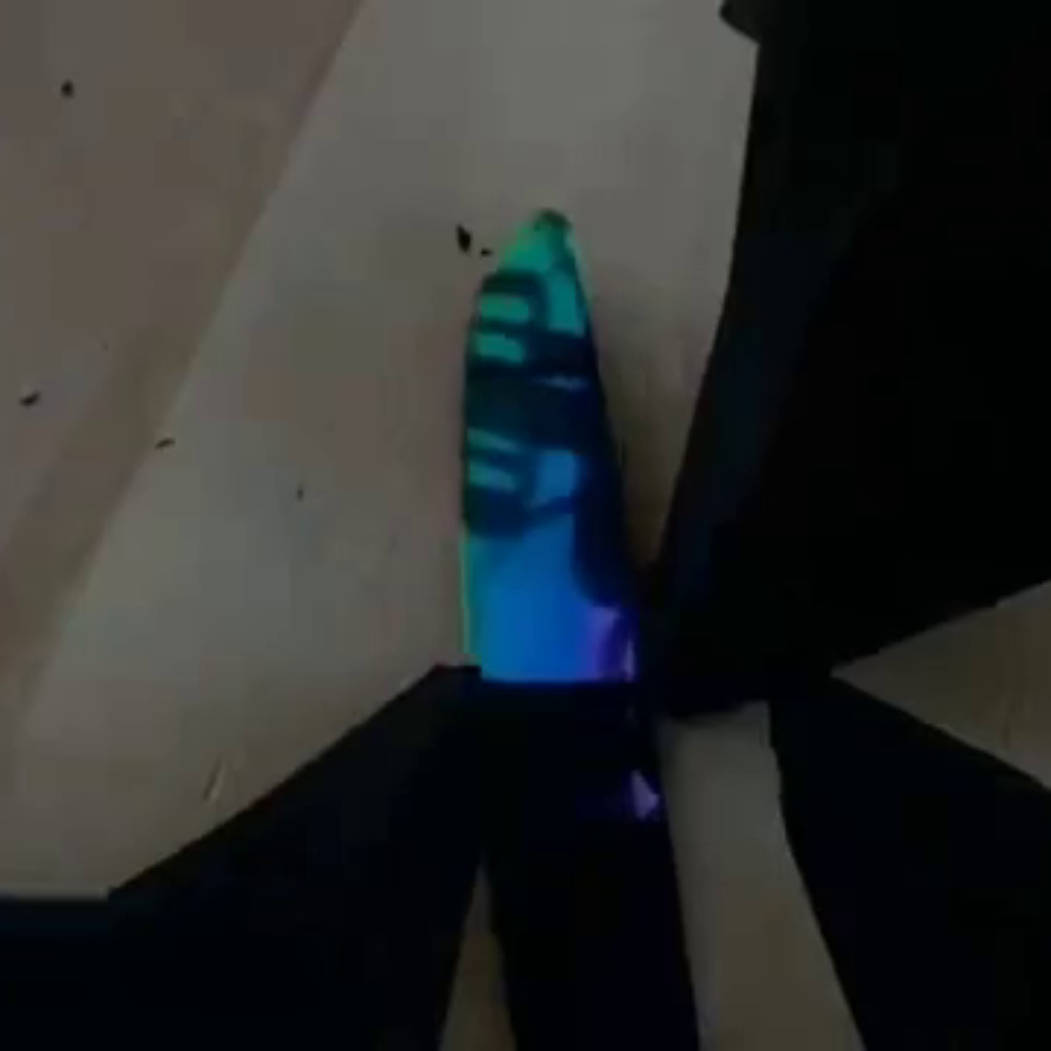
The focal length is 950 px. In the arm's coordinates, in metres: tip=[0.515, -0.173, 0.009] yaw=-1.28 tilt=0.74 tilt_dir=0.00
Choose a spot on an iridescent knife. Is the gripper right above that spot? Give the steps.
Iridescent knife: at (544, 480)
Going straight down, the gripper lands at: (622, 698)
Gap right in the image ≈ -0.013 m
Gap up in the image ≈ 0.020 m
Image right, in the arm's axes = (cos(yaw), sin(yaw)) = (cos(-1.28), sin(-1.28)) = (0.287, -0.958)
Image up, in the arm's axes = (-sin(yaw), cos(yaw)) = (0.958, 0.287)
Move = gap right × image right + gap up × image up = -0.013 × (0.287, -0.958) + 0.020 × (0.958, 0.287) = (0.015, 0.018) m
Goal = tip + move = (0.515, -0.173) + (0.015, 0.018) = (0.530, -0.155) m
Distance to move = √(0.015² + 0.018²) = 0.023 m
Lined up (within 0.02 m)? 0.023 ≥ 0.02, so no
